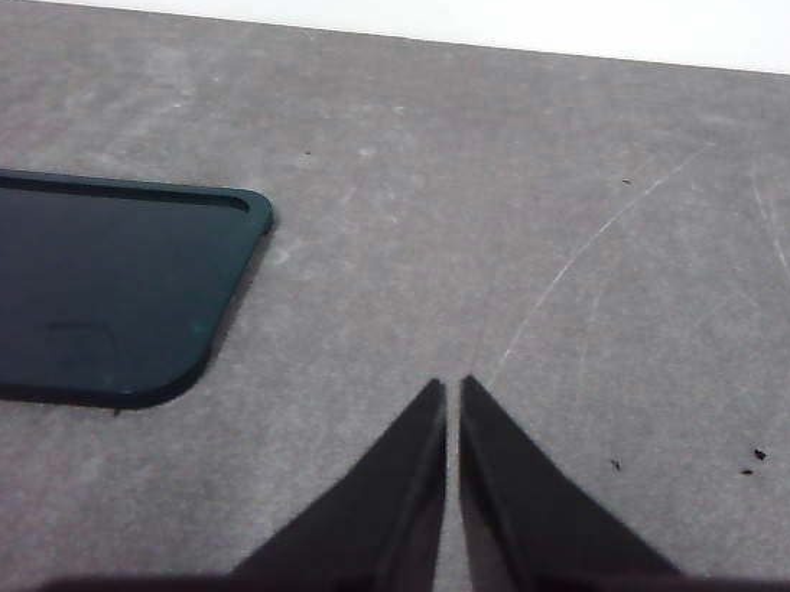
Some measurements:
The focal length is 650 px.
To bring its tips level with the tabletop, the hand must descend 0.114 metres.
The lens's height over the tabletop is 0.207 metres.
